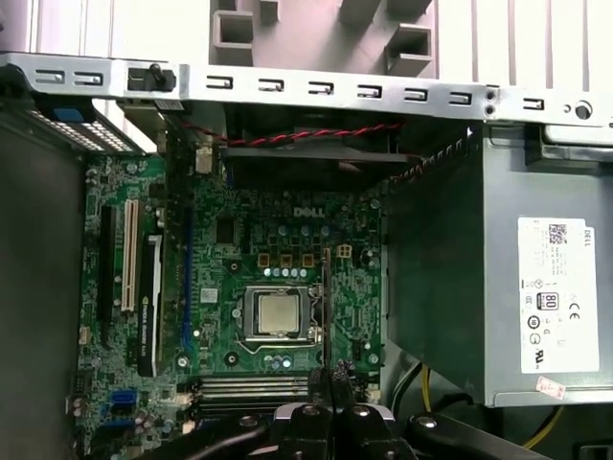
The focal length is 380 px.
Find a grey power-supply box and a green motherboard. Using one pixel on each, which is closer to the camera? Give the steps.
Grey power-supply box: pixel (501, 246), depth ≈ 18.9 cm
Green motherboard: pixel (203, 272), depth ≈ 31.0 cm
Comparison: 18.9 < 31.0
Closer: grey power-supply box
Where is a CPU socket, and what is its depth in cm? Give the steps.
Location: (275, 311)
Edge pixels: (240, 314), (311, 314)
Size in pixels = 311 - 240 = 71 px
Physical size ≈ 5.8 cm
Distance from the camera = focal length × physical size / size in pixels = 380 × 5.8 / 71 = 31.0 cm
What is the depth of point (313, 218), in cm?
32.3
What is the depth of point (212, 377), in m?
0.304
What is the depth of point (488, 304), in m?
0.187
